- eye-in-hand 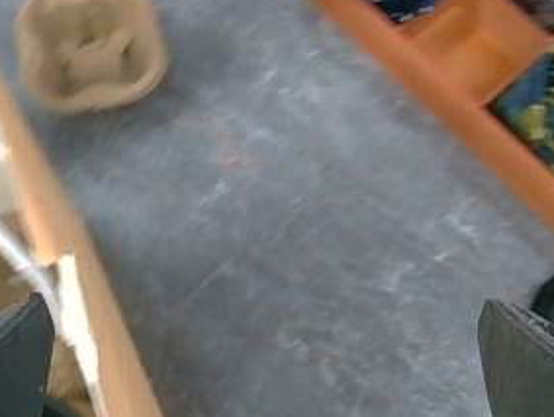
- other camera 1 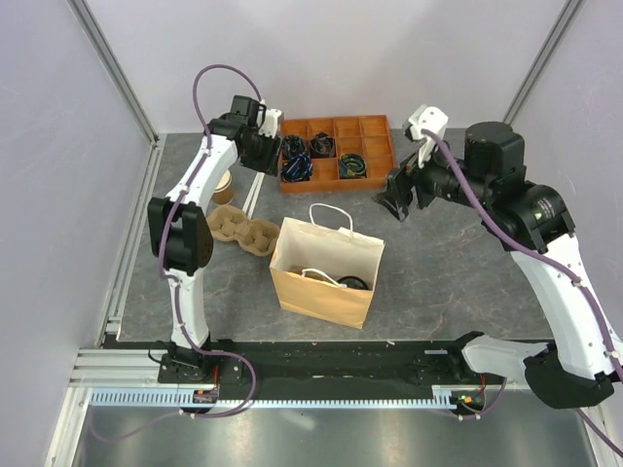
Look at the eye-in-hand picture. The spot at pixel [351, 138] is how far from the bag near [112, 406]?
Approx. 14.1 inches.
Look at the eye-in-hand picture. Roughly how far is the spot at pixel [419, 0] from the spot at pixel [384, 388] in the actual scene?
Approx. 11.1 inches.
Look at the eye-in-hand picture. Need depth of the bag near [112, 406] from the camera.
Approx. 10.9 inches.
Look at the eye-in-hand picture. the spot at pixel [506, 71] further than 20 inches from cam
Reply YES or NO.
YES.
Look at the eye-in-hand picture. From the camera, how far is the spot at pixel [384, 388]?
Approx. 20.9 inches.
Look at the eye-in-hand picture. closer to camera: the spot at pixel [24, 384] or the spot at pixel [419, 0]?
The spot at pixel [24, 384].
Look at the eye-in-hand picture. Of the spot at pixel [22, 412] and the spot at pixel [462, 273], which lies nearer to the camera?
The spot at pixel [22, 412].
